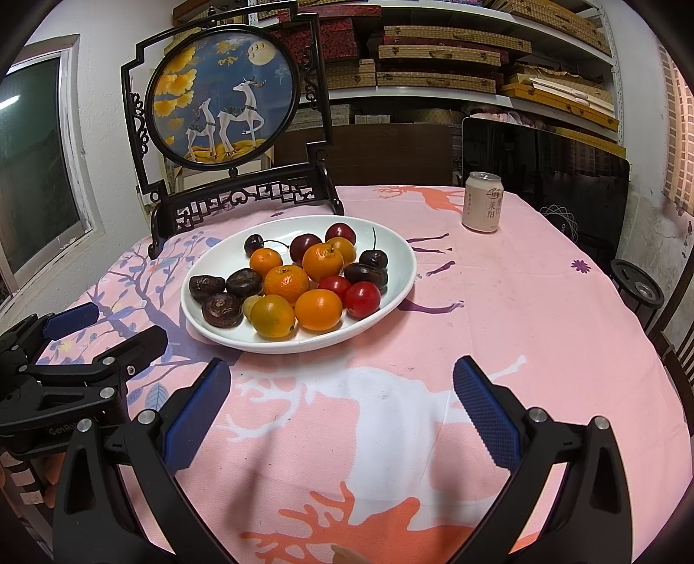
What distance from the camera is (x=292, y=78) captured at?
1.279 feet

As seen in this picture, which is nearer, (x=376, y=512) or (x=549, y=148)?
(x=376, y=512)

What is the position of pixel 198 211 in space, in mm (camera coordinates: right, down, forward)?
(-301, -149, 479)

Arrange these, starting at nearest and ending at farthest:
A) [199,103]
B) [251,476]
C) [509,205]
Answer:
[251,476] < [199,103] < [509,205]

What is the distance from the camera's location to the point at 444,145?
0.979 m

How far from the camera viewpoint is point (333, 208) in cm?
49.5

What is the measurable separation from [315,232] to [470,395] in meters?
0.328

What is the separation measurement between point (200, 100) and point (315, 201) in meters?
0.328

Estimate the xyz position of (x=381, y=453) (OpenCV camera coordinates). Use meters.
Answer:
(0.024, 0.108, 0.144)

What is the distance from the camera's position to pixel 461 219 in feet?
1.415

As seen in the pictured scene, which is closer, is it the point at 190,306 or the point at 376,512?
the point at 376,512

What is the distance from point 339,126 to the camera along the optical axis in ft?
3.451

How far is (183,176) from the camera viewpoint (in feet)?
4.064

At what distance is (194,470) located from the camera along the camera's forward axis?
129mm

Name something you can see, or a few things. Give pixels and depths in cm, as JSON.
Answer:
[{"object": "white plate", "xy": [393, 250], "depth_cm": 31.1}, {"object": "pale drink can", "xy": [482, 202], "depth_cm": 35.8}, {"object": "framed round deer screen", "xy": [224, 96], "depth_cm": 37.1}]

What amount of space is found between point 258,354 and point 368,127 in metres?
1.115

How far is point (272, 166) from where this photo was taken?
1163mm

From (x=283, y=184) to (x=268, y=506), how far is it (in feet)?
1.710
